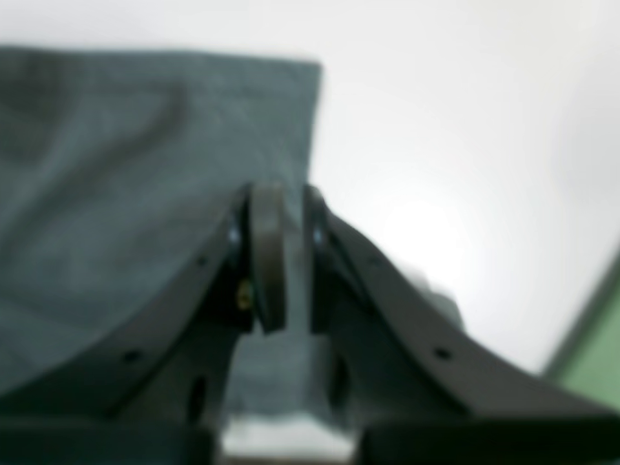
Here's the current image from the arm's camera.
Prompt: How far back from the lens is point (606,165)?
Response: about 21.4 centimetres

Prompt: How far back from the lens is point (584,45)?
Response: about 18.4 centimetres

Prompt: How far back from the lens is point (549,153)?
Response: about 20.3 centimetres

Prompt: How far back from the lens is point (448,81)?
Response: about 17.7 centimetres

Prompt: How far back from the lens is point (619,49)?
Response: about 18.9 centimetres

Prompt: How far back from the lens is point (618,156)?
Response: about 21.3 centimetres

